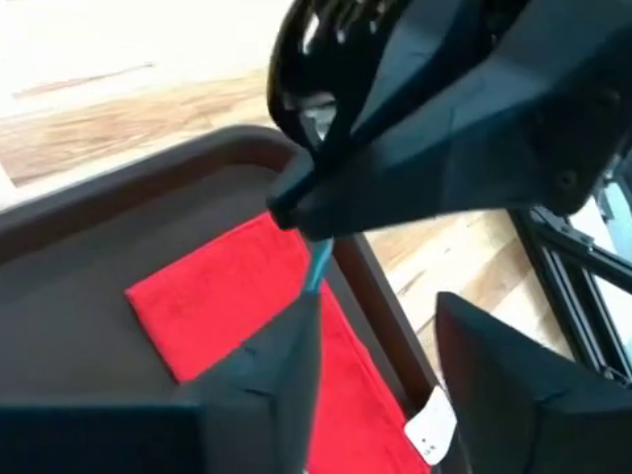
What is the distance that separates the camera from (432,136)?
8.4 cm

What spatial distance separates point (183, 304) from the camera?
0.257m

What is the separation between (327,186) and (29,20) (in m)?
0.255

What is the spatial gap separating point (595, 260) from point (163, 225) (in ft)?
1.270

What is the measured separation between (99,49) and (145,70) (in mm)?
27

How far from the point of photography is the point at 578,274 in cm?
45.9

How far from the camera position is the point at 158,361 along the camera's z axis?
25.2cm

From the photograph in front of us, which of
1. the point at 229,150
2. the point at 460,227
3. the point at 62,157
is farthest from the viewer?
the point at 460,227

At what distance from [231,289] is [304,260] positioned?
5.5cm

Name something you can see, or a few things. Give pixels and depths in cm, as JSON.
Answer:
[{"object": "tray", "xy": [40, 316], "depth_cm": 22.8}]

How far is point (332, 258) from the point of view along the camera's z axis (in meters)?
0.324

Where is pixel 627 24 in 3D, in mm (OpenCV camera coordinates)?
(56, -38, 72)

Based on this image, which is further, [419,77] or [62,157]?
[62,157]

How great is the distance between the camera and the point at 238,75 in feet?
1.021

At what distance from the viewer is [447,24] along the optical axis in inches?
3.77

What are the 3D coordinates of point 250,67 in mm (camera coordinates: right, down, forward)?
(-47, -124, 317)

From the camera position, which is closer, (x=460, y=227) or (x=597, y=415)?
(x=597, y=415)

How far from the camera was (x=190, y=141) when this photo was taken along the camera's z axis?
10.55 inches
